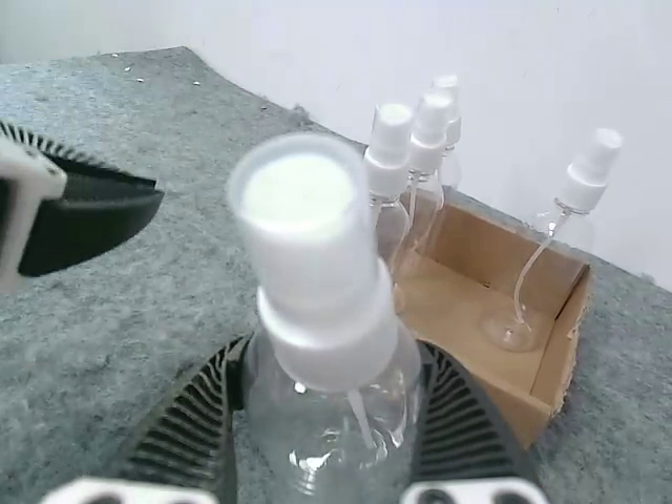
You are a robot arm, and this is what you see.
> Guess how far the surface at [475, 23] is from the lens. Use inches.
18.6 inches.
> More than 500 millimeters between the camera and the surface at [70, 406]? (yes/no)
No.
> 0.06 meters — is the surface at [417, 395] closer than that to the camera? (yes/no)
No.
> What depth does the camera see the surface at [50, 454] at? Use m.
0.222 meters.
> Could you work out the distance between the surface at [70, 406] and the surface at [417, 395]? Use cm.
20.9 centimeters.
